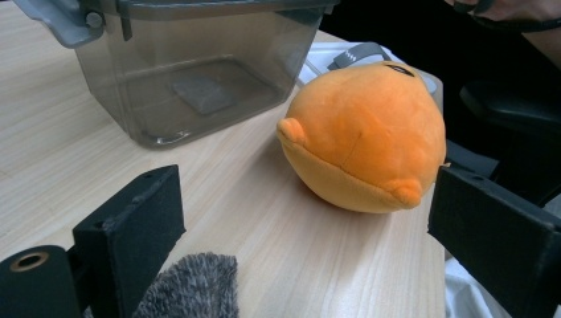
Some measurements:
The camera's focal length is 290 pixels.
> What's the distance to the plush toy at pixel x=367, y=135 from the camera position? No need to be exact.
7 in
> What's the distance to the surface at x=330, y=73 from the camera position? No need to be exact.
9 in
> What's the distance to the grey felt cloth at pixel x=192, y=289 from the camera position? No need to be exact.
6 in
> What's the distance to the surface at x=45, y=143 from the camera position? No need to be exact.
9 in
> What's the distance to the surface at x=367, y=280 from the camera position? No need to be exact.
8 in
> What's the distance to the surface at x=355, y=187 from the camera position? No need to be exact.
8 in
